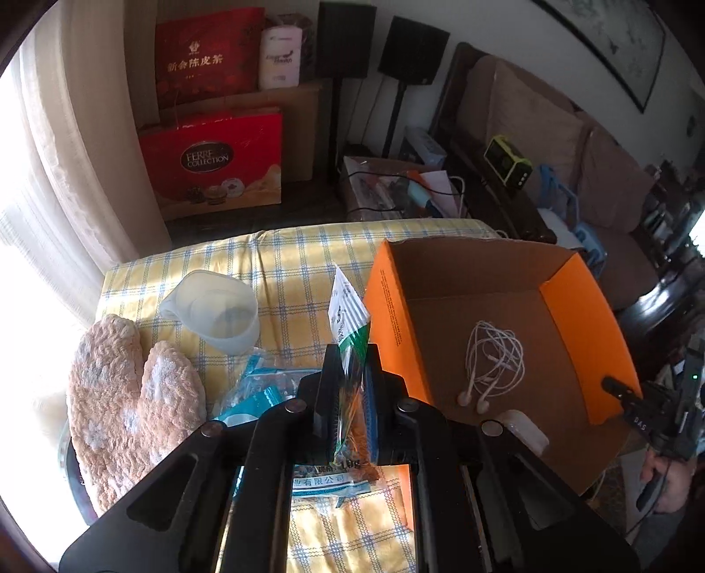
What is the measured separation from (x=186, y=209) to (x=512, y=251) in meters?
0.641

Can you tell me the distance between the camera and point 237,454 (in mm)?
63

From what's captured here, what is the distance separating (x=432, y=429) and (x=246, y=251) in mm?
290

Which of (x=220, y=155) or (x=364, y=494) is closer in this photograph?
(x=364, y=494)

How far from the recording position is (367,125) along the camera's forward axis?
0.898 m

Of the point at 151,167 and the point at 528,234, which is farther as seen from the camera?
the point at 528,234

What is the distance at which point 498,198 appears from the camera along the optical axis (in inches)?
22.75

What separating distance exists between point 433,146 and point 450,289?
2.491 ft

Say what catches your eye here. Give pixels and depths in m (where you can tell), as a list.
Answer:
- blue packet (260, 388): 0.196 m
- yellow checked table (287, 251): 0.314 m
- cream soap-like case (526, 430): 0.169 m
- clear plastic cup (216, 308)
- orange cardboard box (391, 308): 0.198 m

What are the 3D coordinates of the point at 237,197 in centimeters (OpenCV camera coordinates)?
(-26.0, -20.2, 56.9)

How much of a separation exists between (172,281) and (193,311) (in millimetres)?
103

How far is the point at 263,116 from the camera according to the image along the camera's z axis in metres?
0.431

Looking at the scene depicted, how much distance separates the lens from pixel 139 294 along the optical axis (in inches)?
9.85

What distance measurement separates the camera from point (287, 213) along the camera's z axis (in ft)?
2.011

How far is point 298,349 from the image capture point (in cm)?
25.0

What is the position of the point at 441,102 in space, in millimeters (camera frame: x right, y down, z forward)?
(353, -702, 834)

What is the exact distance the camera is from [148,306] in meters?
0.243

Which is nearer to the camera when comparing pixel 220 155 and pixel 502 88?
pixel 220 155
